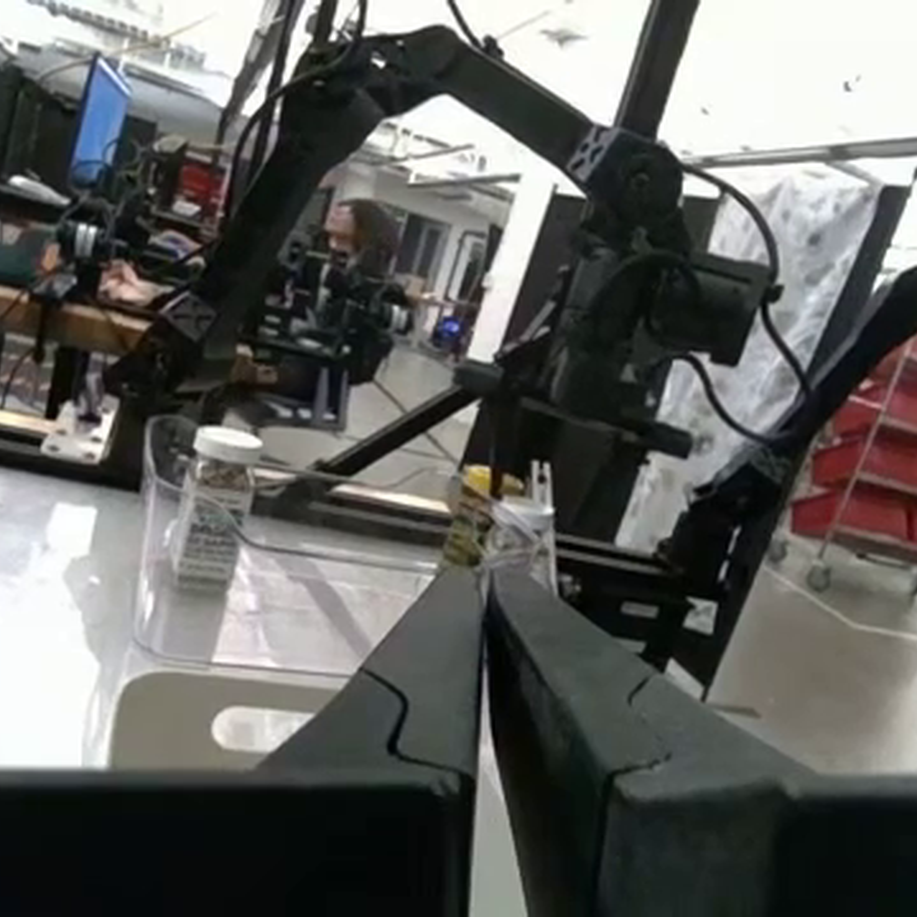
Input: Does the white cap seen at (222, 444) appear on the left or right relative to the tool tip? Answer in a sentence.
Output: Relative to the gripper, the white cap seen at (222, 444) is on the left.
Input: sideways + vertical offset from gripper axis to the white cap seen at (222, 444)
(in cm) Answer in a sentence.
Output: To center the white cap seen at (222, 444) on the tool axis, the gripper moves 12.3 cm to the left and 9.9 cm down.
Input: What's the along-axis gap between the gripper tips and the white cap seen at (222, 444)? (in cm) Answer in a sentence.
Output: Measured along the approach axis, the fingertips are short of the white cap seen at (222, 444) by 36.5 cm.
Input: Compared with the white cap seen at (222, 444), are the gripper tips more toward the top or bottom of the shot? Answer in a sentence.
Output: The gripper tips are closer to the bottom edge than the white cap seen at (222, 444).
